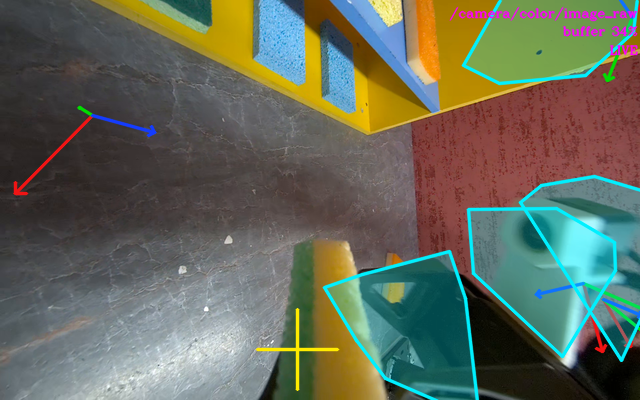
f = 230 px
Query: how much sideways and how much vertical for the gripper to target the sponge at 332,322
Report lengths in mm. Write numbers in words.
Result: Right four millimetres / up thirty-five millimetres.
